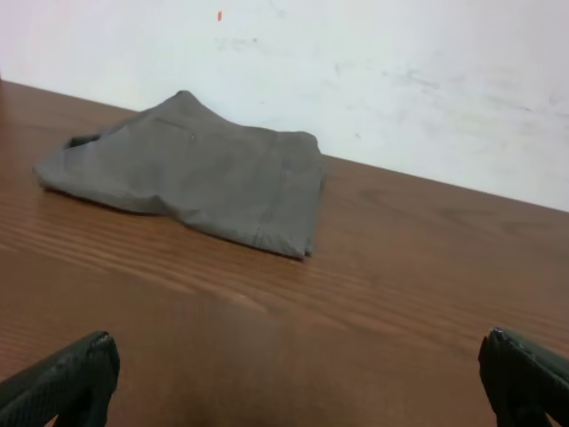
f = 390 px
- the point at (184, 160) camera range: 44 cm.
- depth reading for the point at (523, 281): 42 cm.
- front-most of the point at (415, 268), the point at (270, 109): The point at (415, 268).
- the point at (350, 25) depth value: 51 cm.
- distance between the point at (415, 268) and the point at (497, 44): 33 cm.
- more remote of the point at (497, 44) and the point at (44, 237): The point at (497, 44).
